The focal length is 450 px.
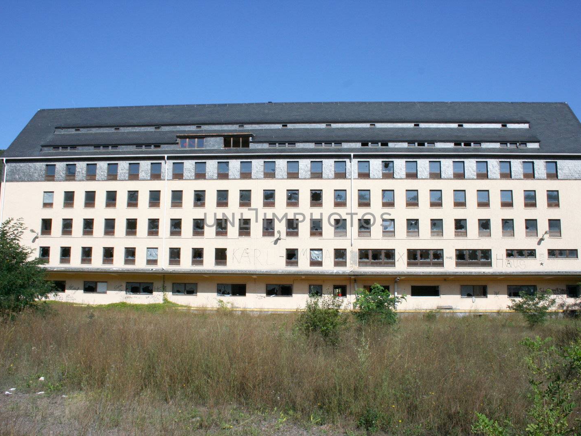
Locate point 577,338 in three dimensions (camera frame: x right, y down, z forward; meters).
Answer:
(3.91, 1.63, 6.11)

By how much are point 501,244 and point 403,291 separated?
28.2ft

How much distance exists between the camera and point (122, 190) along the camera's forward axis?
38188mm

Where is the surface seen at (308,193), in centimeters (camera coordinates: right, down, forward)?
(145, -195, 3658)

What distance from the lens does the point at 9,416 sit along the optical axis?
7294 millimetres

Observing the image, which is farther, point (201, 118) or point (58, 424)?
point (201, 118)

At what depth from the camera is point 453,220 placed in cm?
3589

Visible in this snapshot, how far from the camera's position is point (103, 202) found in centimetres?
3824

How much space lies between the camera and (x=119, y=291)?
3734cm

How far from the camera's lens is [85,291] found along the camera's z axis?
37.7 metres

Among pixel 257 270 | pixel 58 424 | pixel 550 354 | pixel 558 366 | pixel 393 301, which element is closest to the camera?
pixel 58 424

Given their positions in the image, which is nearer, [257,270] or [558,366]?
[558,366]

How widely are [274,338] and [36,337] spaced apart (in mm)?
6200

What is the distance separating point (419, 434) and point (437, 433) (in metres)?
0.28

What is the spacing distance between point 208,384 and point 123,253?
103 feet

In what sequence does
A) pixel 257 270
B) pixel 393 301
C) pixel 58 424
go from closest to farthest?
pixel 58 424 < pixel 393 301 < pixel 257 270

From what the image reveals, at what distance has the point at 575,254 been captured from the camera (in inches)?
1387

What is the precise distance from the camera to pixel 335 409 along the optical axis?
7.78 m

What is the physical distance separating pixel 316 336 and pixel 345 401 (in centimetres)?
437

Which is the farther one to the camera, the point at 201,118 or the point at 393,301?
the point at 201,118

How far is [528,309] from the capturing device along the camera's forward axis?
22.6 metres

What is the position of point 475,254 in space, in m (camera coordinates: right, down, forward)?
(14.61, 2.90, 35.56)

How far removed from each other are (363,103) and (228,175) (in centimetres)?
1609
